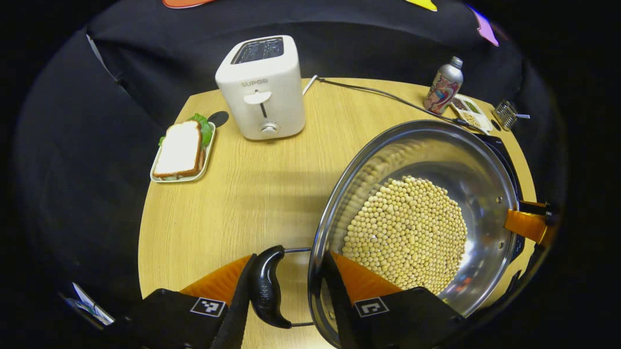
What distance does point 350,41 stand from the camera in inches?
14.44

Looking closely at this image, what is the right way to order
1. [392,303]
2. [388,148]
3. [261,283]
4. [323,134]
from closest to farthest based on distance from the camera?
1. [392,303]
2. [261,283]
3. [388,148]
4. [323,134]

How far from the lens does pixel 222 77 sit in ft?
0.58

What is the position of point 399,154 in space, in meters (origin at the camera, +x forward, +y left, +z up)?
(0.184, -0.096, 0.025)

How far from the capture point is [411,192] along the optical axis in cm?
20.4

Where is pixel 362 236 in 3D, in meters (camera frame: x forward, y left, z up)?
(0.183, -0.056, -0.074)

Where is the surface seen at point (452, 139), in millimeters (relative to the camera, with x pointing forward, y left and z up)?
(168, -166, 47)

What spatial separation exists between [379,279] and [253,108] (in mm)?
235

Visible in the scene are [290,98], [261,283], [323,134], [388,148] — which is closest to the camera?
[261,283]

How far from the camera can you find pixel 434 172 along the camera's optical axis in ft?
0.67

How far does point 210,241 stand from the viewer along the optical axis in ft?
0.71

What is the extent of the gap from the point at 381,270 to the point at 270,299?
121 millimetres

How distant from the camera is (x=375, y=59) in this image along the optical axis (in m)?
0.42

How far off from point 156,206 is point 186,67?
44.7 cm

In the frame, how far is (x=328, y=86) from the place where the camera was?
1.169ft

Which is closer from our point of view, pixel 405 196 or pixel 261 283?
pixel 261 283

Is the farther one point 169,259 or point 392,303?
point 169,259

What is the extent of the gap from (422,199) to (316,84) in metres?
0.33

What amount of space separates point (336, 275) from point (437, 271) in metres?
0.16

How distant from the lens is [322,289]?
4.42 inches

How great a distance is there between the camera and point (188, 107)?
367mm

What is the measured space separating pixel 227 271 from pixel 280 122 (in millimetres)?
212

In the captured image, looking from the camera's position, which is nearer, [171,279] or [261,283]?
[261,283]
